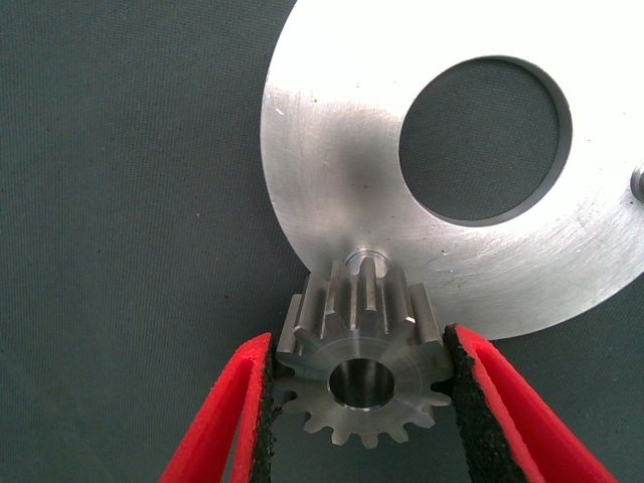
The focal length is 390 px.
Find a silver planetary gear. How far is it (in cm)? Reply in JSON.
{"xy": [360, 344], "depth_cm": 8.5}
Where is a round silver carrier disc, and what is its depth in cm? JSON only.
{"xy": [517, 272], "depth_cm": 12.9}
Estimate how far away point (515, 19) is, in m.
0.103
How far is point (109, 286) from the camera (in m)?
0.152
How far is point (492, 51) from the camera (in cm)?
10.6
